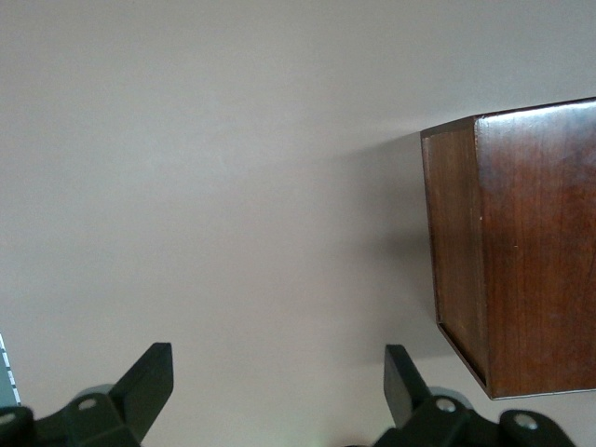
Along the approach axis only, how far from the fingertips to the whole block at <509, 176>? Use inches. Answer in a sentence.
In the pointing direction, the distance still to close between the jaws and the whole block at <509, 176> is 9.5 inches.
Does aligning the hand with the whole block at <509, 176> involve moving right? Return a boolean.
true
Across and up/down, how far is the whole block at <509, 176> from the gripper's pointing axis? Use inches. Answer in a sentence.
To line the gripper up with the whole block at <509, 176> in its own frame, it should move 9.5 inches to the right and 3.9 inches up.
